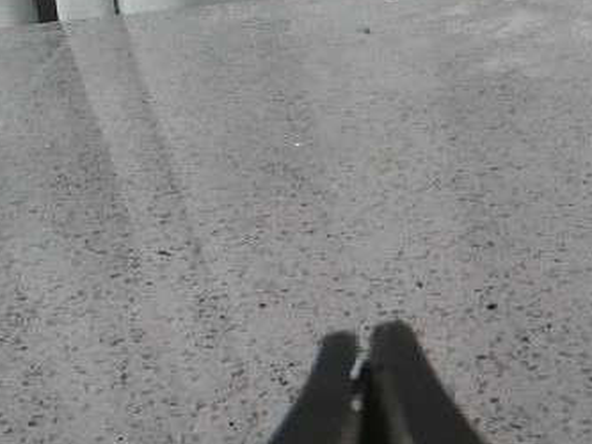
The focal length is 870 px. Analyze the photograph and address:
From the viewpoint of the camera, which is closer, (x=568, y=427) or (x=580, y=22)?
(x=568, y=427)

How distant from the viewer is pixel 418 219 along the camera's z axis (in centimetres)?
32.7

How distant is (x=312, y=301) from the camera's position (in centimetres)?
29.1

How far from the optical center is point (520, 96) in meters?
0.416

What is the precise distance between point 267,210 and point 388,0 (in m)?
0.300

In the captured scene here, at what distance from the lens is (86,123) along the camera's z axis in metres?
0.467

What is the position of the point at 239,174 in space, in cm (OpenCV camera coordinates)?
(-2.5, -2.1, 38.5)

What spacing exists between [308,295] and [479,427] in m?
0.083

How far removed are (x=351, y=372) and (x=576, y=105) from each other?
33.0 cm

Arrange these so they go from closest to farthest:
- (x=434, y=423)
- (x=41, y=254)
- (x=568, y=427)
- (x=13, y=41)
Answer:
(x=434, y=423), (x=568, y=427), (x=41, y=254), (x=13, y=41)

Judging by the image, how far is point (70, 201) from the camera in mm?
386

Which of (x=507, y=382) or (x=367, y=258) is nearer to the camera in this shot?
(x=507, y=382)

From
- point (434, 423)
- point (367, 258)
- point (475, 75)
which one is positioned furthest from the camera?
point (475, 75)

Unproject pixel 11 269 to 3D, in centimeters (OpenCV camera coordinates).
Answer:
(-10.6, 1.7, 34.1)

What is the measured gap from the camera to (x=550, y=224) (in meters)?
0.309

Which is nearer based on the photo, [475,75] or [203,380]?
[203,380]

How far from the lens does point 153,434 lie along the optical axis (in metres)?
0.247

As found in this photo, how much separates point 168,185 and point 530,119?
0.165 m

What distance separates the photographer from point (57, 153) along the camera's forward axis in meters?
0.435

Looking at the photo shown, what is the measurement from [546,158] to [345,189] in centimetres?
8.4

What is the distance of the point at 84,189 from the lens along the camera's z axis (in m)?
0.395

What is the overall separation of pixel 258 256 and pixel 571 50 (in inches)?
9.47

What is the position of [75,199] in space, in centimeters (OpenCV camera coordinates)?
(-9.4, -1.0, 38.7)
